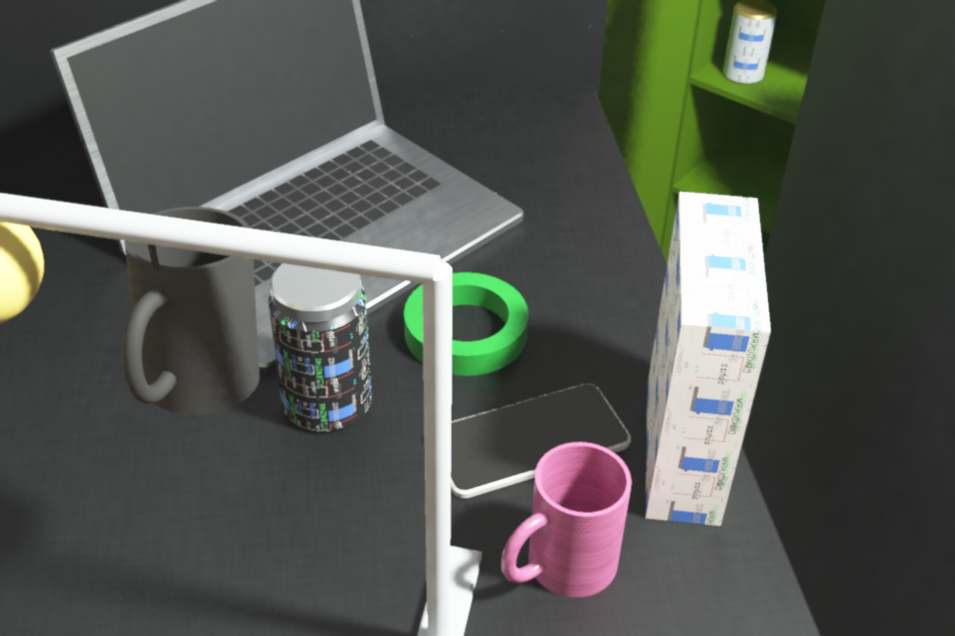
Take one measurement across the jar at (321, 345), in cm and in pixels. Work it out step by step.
True size ≈ 7.2 cm
Edge pixels: (275, 349), (367, 343)
Size in the image = sqrt((367 - 275)^2 + (349 - 343)^2) = 92 px
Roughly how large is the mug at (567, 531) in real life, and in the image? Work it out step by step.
True size ≈ 11.1 cm
Edge pixels: (551, 590), (592, 444)
Size in the image = sqrt((592 - 551)^2 + (590 - 444)^2) = 152 px
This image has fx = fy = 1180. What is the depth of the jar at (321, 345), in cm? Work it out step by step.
Depth = focal length * true size / size in the image = 1180 * 7.2 / 92 = 92.3 cm
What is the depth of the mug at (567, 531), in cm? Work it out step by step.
Depth = focal length * true size / size in the image = 1180 * 11.1 / 152 = 86.2 cm
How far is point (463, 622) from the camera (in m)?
0.825
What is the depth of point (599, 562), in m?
0.833
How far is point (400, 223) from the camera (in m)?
1.160
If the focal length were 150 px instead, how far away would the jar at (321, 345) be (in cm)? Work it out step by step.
Depth = focal length * true size / size in the image = 150 * 7.2 / 92 = 11.7 cm
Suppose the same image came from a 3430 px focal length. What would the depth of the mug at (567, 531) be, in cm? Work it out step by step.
Depth = focal length * true size / size in the image = 3430 * 11.1 / 152 = 250.5 cm
